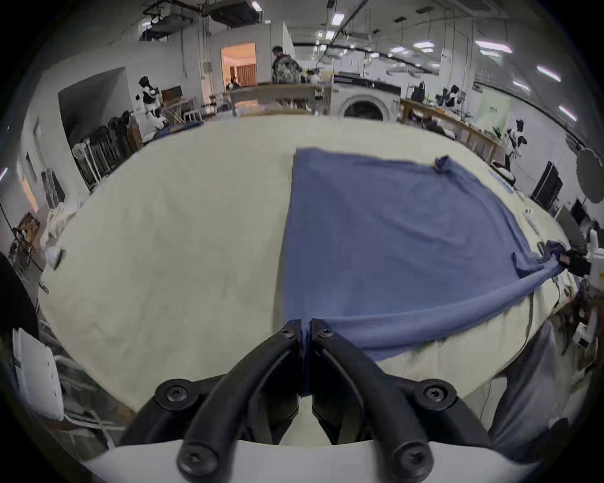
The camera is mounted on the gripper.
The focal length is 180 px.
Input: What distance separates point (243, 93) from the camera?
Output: 1.116 m
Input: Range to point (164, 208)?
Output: 0.264 m
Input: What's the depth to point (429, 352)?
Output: 0.139 m
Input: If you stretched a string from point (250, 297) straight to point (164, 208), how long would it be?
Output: 0.245 m
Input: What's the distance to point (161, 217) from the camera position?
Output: 0.250 m
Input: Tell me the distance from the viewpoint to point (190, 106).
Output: 3.585 m
